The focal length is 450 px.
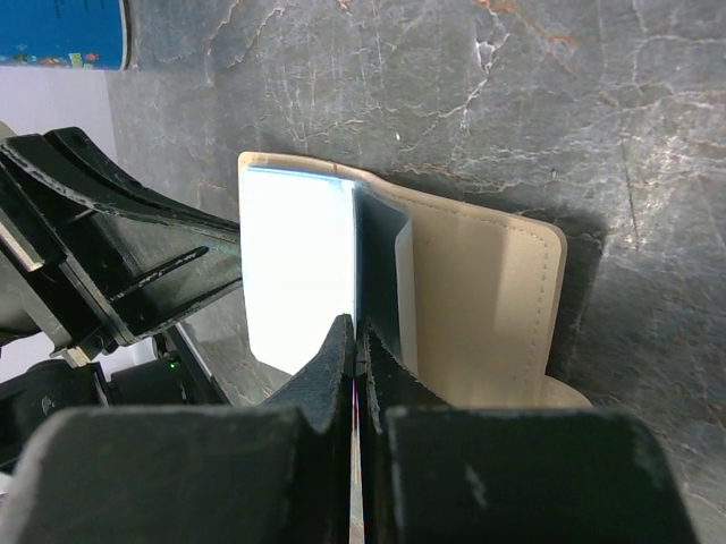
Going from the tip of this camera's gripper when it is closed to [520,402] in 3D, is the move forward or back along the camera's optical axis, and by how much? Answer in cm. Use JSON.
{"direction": "back", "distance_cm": 2.2}

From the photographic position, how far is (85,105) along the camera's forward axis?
1.697 ft

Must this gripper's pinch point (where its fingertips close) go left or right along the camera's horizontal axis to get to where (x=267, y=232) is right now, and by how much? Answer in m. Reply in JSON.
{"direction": "left", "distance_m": 0.039}

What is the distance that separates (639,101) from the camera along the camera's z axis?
9.0cm

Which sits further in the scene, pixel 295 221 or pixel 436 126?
pixel 295 221

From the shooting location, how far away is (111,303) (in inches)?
7.80

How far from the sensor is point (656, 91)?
87mm

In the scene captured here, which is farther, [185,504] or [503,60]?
[503,60]

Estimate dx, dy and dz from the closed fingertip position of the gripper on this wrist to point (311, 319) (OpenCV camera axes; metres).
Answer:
(-0.019, 0.002, 0.041)

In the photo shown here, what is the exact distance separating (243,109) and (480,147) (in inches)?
5.98

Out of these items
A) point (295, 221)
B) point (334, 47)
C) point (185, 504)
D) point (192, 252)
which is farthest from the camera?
point (192, 252)

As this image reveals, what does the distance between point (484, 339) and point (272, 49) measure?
154 millimetres

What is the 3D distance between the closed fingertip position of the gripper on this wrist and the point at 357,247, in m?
0.030

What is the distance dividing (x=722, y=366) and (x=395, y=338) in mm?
89

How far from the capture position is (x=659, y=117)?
3.44 inches

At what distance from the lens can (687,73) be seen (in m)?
0.082

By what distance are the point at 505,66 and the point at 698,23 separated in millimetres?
40

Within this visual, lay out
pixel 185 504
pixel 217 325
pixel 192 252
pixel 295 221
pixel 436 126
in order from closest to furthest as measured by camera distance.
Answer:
pixel 185 504
pixel 436 126
pixel 295 221
pixel 192 252
pixel 217 325

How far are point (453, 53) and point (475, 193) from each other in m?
0.039

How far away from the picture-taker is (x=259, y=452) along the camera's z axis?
0.106 ft

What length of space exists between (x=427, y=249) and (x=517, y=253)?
1.38 inches

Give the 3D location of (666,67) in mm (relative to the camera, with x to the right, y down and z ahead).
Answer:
(59, -40, 85)

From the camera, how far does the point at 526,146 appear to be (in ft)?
0.364

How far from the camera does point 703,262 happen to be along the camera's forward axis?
8.7cm

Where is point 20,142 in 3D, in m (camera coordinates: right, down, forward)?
(-0.140, -0.054, 0.181)

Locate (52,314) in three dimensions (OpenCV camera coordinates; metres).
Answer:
(-0.133, 0.018, 0.190)

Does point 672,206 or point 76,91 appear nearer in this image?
point 672,206
